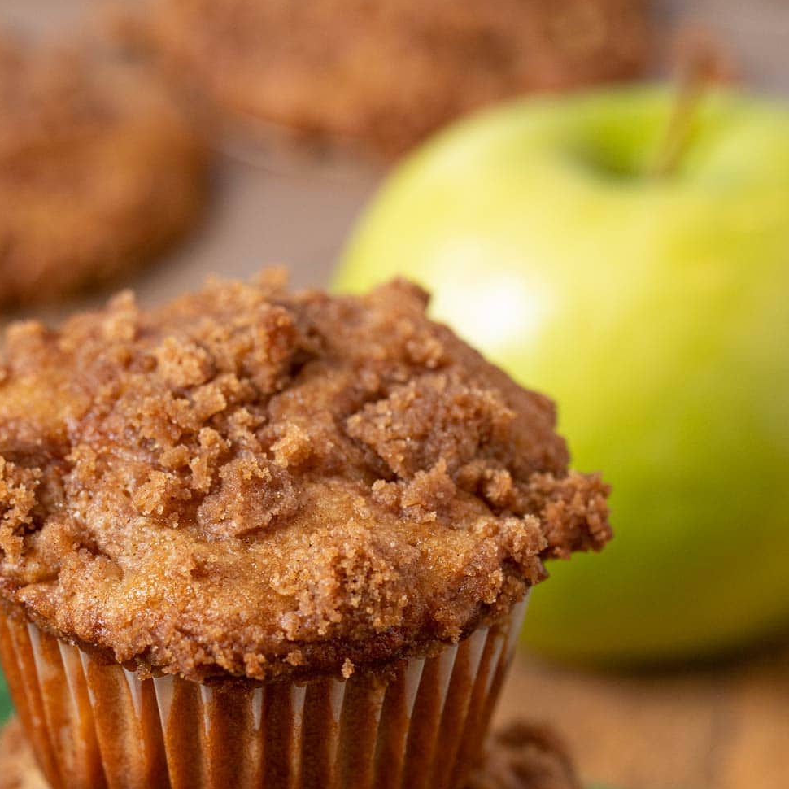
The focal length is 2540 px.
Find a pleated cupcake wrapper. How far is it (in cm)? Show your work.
Position in the image: (252, 748)
Edge pixels: (28, 734), (476, 752)
Size in pixels = √((476 − 28)² + (752 − 734)²) = 448 px
Physical size ≈ 5.1 cm
Distance = focal length × physical size ÷ size in pixels = 2540 × 5.1 ÷ 448 = 28.9 cm
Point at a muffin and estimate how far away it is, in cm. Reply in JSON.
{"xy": [250, 560], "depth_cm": 27.4}
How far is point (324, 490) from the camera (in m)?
0.281
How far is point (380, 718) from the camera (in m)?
0.285
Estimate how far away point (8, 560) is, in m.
0.277
